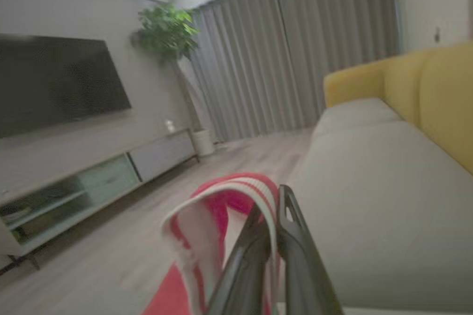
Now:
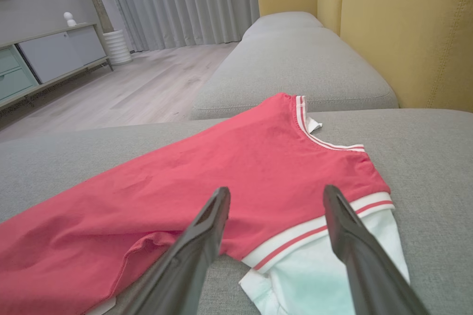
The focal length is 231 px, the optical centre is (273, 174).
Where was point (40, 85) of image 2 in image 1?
[141, 182]
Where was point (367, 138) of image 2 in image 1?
out of view
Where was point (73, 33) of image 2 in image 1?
[171, 137]
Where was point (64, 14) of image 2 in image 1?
[166, 122]
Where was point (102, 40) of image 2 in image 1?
[193, 138]
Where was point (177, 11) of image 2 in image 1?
[253, 107]
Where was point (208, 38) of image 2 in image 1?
[278, 126]
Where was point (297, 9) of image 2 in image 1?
[364, 95]
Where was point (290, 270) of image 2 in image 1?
out of view
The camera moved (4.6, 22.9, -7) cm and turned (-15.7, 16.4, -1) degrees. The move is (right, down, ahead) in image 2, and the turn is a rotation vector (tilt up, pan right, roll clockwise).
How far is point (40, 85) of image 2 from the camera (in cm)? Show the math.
Match in image 1: (141, 182)
Lens distortion: too large to triangulate
Depth by eye: about 178.9 cm
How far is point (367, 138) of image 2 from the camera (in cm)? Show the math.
Match in image 1: out of view, so can't triangulate
Depth by eye: about 32.3 cm
